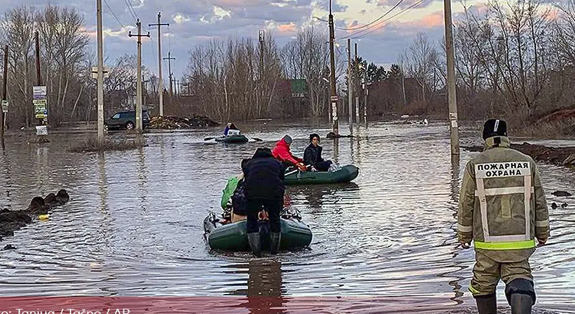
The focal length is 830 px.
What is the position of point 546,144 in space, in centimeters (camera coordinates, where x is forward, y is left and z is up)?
(3691, -1157, 56)

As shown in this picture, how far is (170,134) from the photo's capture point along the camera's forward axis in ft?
208

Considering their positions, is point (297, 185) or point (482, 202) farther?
point (297, 185)

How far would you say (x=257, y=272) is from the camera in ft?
34.3

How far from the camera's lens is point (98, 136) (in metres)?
40.1

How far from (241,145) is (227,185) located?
1166 inches

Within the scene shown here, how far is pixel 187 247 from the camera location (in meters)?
12.5

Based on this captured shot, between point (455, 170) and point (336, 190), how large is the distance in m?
6.12

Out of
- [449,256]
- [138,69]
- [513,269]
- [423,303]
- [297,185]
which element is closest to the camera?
[513,269]

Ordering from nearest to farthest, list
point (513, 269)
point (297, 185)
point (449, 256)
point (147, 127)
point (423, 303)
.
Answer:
point (513, 269) → point (423, 303) → point (449, 256) → point (297, 185) → point (147, 127)

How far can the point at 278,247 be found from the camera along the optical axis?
11.5m

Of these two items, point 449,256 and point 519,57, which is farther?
point 519,57

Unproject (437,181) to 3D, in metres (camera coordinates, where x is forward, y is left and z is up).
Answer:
(21.79, -3.96, -0.64)

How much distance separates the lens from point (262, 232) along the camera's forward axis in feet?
37.2

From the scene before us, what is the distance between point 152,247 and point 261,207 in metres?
2.24

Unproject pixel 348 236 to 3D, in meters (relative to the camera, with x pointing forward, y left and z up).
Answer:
(13.09, -0.97, -1.27)

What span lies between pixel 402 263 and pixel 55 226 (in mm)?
6929

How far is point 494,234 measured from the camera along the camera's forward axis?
671 centimetres

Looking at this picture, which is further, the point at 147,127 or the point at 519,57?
the point at 147,127

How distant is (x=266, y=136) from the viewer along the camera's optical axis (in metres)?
55.2

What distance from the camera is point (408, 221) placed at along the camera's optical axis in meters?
14.6

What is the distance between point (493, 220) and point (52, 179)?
2018 cm

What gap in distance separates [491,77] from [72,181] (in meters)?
40.8
